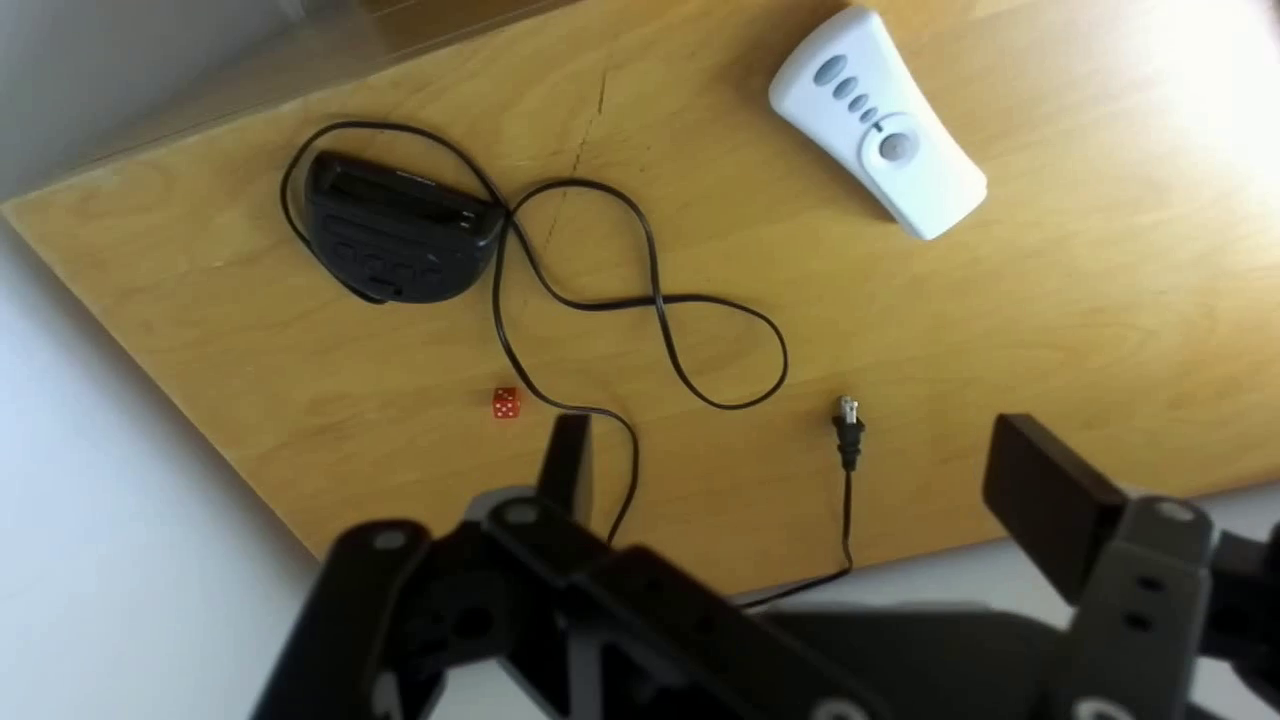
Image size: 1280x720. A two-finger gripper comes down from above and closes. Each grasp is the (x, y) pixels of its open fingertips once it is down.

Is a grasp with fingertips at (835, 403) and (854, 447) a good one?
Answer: No

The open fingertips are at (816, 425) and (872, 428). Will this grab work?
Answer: Yes

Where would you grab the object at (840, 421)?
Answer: [[817, 428], [870, 430]]

